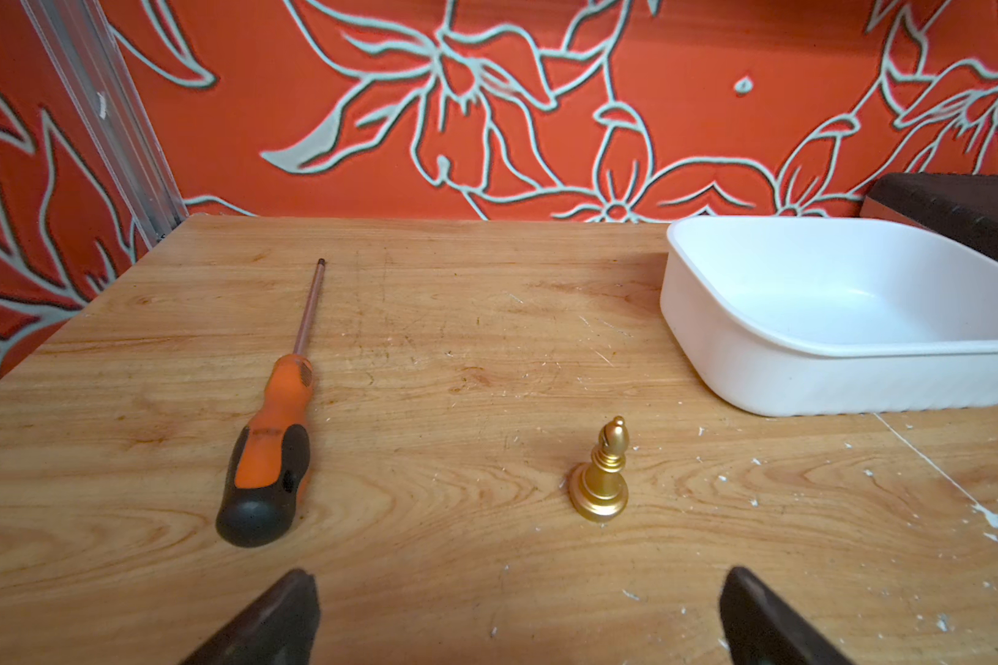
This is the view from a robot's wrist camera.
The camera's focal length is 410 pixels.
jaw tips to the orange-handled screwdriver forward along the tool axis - 2.8in
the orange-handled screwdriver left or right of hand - left
